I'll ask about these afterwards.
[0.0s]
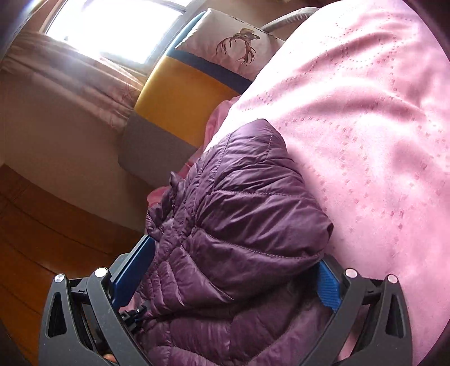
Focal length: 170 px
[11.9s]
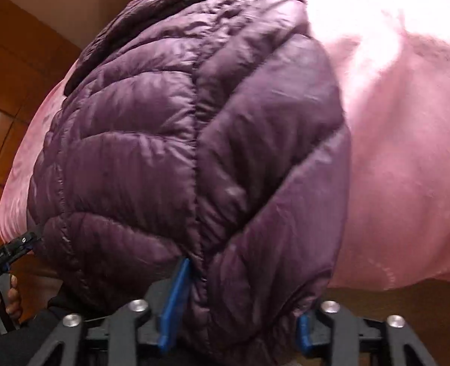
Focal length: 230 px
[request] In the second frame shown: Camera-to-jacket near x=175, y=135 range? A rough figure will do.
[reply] About 0.11 m.
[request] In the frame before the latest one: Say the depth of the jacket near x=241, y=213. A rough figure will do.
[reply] About 0.12 m.
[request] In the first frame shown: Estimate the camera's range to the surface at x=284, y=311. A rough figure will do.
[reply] About 0.09 m.
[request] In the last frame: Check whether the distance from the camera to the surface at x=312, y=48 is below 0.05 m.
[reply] No.
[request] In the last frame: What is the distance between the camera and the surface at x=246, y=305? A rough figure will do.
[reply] About 0.09 m.
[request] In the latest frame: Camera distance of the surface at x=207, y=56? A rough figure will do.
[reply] About 0.12 m.
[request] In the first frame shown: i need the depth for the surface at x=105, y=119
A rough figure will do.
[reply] About 0.95 m.
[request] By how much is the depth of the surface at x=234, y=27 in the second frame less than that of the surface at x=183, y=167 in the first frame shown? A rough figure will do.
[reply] 0.90 m.
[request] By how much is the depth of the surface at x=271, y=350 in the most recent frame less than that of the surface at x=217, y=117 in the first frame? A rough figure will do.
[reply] 0.74 m.
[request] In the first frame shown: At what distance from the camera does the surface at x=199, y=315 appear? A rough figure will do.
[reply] About 0.13 m.
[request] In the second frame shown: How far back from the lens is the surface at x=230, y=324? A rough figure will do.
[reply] About 0.10 m.
